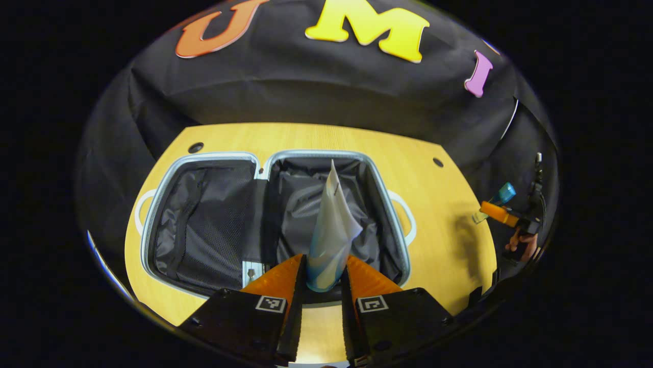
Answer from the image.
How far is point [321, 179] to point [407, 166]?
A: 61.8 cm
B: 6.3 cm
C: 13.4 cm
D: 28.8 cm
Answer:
D
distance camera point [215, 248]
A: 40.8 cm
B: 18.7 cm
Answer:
B
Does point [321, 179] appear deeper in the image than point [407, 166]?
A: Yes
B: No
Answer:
B
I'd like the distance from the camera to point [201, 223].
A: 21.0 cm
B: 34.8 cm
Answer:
A
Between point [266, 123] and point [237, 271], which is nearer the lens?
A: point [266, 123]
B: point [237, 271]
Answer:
B
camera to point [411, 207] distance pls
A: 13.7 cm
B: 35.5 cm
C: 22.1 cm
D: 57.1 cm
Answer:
B
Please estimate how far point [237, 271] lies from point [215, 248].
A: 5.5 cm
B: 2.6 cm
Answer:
A
